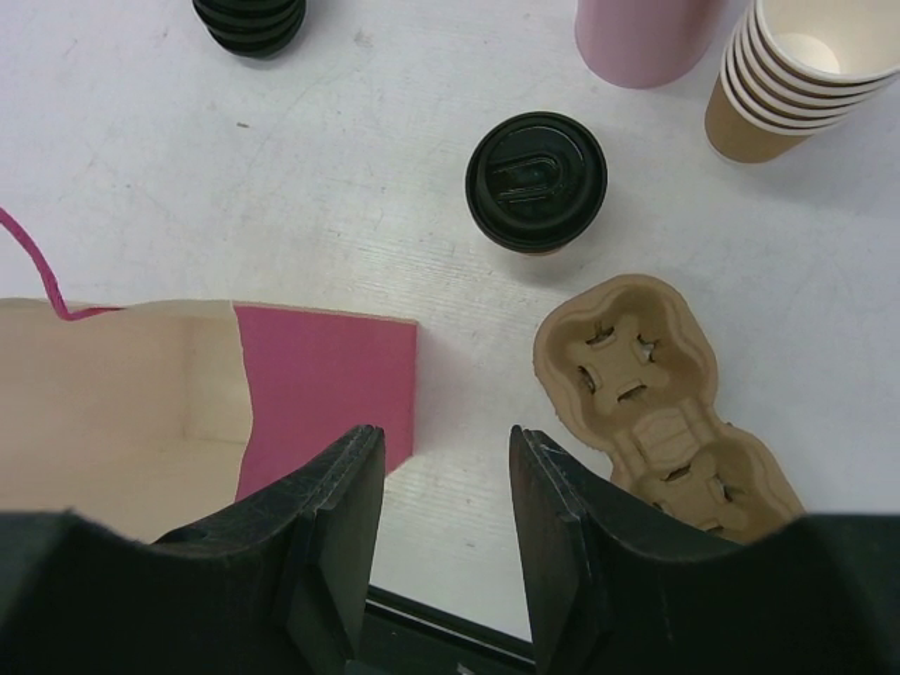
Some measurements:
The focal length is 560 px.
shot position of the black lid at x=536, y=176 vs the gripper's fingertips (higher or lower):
higher
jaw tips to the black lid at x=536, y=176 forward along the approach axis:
0.21 m
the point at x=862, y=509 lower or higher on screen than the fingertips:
lower
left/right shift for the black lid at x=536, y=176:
right 0.06 m
